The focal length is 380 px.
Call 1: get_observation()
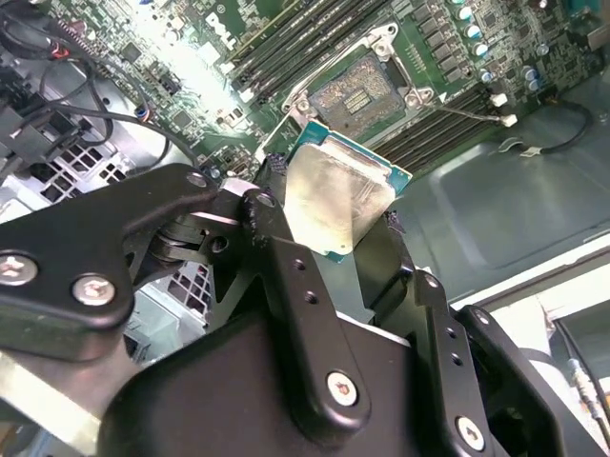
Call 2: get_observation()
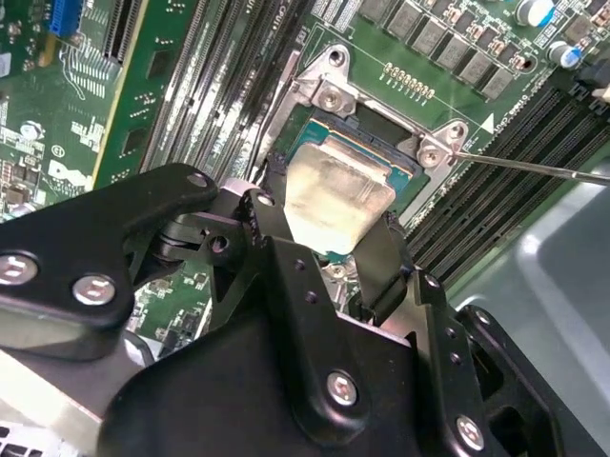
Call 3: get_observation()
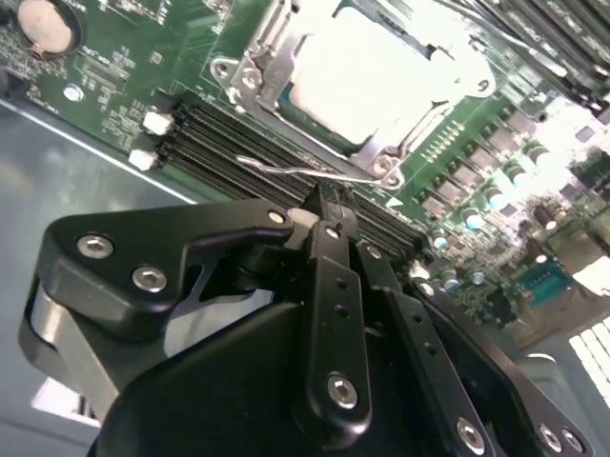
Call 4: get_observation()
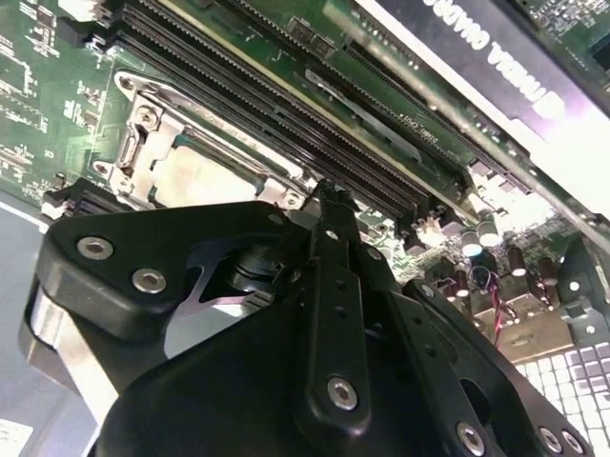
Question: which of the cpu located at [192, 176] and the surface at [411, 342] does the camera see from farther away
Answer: cpu located at [192, 176]

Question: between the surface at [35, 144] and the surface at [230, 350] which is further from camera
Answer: surface at [35, 144]

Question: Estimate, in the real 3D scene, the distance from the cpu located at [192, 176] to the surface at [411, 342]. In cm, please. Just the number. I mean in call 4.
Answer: 12

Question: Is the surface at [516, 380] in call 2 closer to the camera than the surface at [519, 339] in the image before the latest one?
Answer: yes

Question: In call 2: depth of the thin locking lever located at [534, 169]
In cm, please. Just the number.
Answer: 15

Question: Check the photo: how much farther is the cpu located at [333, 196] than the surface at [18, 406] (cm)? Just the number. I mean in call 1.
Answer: 9

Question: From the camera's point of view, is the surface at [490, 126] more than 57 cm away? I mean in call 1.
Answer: no

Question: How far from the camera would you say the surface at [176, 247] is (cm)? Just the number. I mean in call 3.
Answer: 8

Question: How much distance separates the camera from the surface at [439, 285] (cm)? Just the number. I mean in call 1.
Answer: 12

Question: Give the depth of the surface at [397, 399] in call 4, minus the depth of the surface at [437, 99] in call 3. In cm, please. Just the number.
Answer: -8

